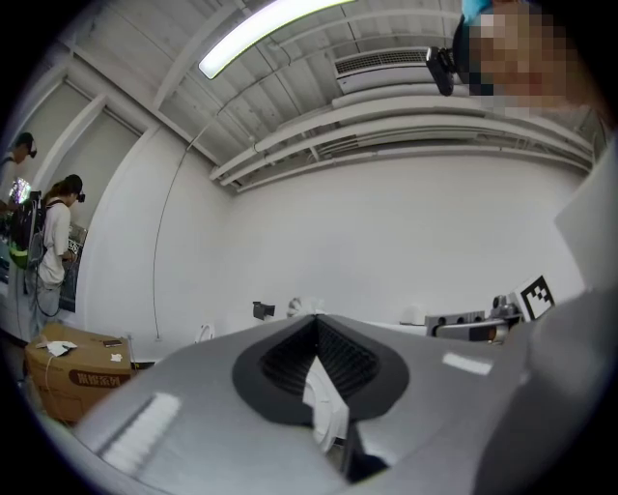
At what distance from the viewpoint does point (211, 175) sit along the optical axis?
1.596 m

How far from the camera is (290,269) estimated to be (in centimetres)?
121.0

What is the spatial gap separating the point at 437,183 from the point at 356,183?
0.678 metres

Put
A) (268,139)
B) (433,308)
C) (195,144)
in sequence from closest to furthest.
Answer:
(433,308), (268,139), (195,144)

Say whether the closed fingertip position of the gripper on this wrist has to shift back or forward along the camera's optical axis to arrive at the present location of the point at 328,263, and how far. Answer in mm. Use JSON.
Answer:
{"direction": "forward", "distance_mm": 971}

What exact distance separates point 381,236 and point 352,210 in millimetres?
317

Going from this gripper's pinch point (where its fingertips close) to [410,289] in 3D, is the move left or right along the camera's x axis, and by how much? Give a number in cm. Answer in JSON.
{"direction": "right", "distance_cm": 62.8}

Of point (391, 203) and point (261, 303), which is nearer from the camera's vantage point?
point (391, 203)

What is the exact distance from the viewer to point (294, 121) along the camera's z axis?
3.783ft

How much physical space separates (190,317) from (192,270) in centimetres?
59.1

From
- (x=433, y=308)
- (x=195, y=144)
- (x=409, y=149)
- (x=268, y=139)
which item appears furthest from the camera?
(x=195, y=144)

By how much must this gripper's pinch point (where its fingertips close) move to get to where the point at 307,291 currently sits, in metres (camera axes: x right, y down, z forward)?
(-0.027, 0.295, 0.975)

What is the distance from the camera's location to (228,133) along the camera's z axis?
4.443ft

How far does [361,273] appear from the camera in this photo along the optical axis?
0.958 meters

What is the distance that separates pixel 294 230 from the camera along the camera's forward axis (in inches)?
51.64

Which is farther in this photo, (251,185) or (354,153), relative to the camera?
(251,185)

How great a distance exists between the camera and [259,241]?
4.847 ft

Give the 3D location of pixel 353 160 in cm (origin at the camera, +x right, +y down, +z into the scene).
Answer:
(42.8, -83.3, 126.8)

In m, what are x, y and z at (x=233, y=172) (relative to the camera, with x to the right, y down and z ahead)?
(-1.023, -0.983, 1.686)

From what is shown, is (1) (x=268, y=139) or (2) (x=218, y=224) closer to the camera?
(1) (x=268, y=139)

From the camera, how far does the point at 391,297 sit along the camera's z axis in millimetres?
828

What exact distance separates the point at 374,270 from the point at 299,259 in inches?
23.09

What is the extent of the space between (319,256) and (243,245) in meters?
0.939

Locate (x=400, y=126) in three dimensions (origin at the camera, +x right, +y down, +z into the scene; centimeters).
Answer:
(69.6, -92.8, 82.2)

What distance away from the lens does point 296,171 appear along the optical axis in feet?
4.786

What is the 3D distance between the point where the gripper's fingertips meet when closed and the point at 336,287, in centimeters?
94.0

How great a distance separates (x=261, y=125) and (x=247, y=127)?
168mm
